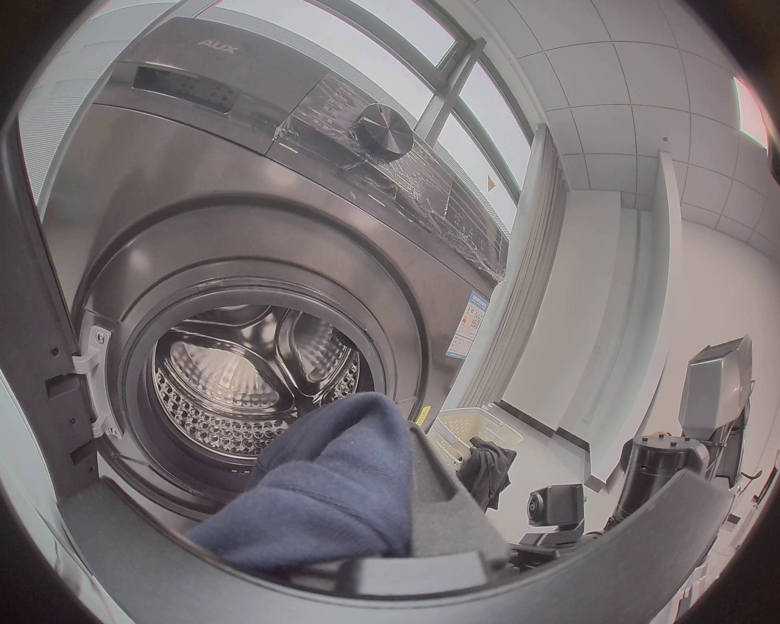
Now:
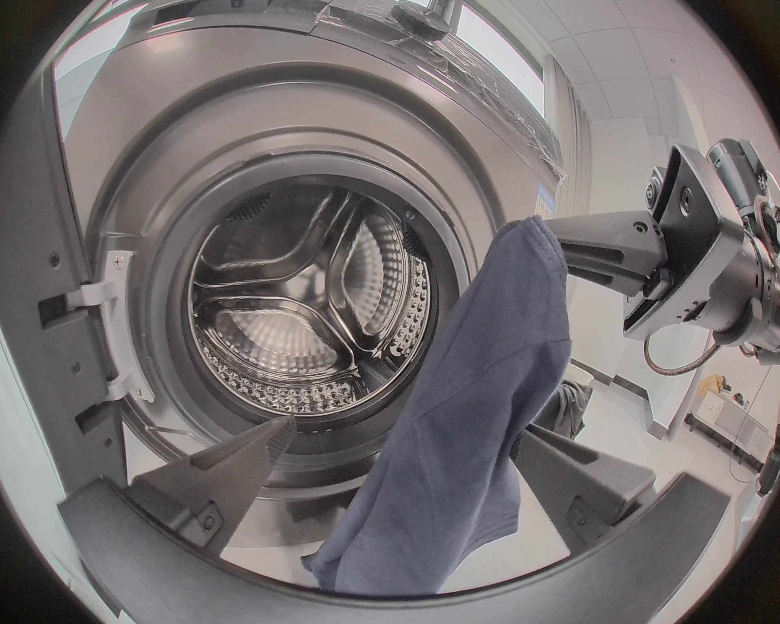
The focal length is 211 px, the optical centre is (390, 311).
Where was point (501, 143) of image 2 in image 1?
[437, 263]
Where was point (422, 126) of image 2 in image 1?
[359, 256]
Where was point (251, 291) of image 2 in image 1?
[206, 329]
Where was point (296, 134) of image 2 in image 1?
[245, 263]
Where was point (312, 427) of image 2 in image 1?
[245, 467]
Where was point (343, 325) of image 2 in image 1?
[288, 371]
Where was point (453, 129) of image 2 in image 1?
[388, 258]
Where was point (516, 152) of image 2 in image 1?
[452, 269]
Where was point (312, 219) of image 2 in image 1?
hidden
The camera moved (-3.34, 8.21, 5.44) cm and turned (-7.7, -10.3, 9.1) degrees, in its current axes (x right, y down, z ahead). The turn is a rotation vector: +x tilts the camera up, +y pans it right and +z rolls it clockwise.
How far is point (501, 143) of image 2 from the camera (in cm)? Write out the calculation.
Match in image 1: (437, 263)
Lens distortion: too large to triangulate
Depth by eye ≈ 17.7 cm
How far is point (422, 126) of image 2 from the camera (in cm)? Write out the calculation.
Match in image 1: (359, 256)
Lens distortion: too large to triangulate
Depth by eye ≈ 14.6 cm
